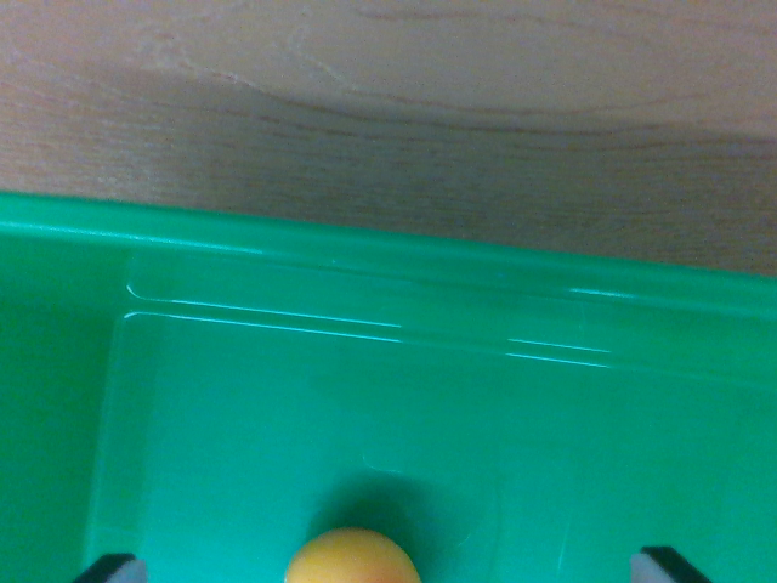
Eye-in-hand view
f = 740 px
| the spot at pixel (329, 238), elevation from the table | 13.1 cm |
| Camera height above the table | 33.6 cm |
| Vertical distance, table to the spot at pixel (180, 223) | 13.1 cm |
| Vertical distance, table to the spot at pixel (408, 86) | 0.0 cm |
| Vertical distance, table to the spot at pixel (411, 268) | 13.0 cm |
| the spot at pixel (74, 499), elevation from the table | 2.0 cm |
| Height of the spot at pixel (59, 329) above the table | 4.5 cm |
